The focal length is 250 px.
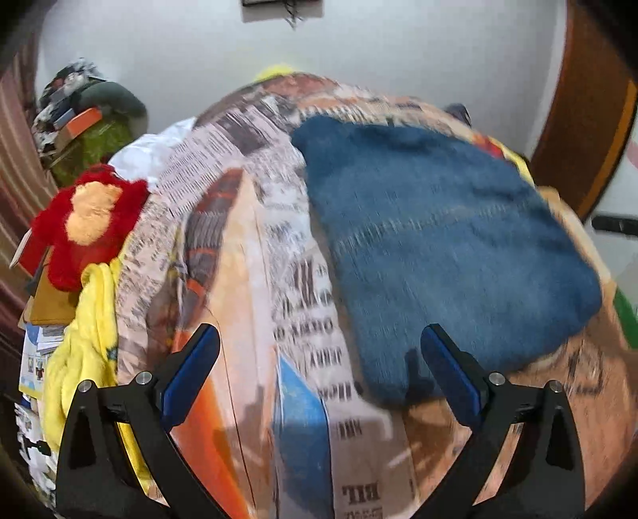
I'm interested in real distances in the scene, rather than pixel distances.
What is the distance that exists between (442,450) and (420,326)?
0.11 metres

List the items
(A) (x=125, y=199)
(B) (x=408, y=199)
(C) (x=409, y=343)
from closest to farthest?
(C) (x=409, y=343) → (B) (x=408, y=199) → (A) (x=125, y=199)

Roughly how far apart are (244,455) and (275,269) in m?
0.20

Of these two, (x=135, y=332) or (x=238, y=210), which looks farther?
(x=238, y=210)

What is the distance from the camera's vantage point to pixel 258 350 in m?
0.23

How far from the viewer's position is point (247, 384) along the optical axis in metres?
0.20

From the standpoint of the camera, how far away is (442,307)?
133 millimetres

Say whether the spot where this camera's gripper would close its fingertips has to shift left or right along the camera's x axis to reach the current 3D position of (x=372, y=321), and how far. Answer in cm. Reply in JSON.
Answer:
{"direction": "right", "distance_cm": 3.3}

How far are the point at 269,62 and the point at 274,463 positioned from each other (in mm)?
1529

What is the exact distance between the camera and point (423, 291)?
143 millimetres

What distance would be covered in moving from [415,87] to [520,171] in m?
1.19

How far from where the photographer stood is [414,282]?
0.488 feet

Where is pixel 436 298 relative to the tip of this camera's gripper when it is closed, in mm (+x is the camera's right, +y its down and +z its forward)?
(72, -10, 7)

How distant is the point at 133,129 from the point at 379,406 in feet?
6.08

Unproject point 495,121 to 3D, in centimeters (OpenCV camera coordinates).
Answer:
(136.2, -105.9, 132.3)

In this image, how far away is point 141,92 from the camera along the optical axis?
0.93m

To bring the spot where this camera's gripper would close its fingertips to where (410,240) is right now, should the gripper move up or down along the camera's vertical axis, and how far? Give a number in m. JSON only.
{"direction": "up", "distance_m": 0.047}

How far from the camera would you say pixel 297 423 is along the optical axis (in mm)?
173

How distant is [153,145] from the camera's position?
558 millimetres

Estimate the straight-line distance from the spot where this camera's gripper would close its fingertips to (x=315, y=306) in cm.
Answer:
11.6

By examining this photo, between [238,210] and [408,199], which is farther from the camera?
[238,210]

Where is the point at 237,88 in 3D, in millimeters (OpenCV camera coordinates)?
(-471, -965, 1104)

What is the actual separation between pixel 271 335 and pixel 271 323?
0.01 meters

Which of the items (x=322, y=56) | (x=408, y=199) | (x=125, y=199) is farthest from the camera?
(x=322, y=56)

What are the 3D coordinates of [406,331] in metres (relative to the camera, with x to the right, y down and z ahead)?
(0.051, 0.044, 0.135)

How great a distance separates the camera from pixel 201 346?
8.8cm

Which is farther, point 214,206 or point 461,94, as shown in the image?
point 461,94
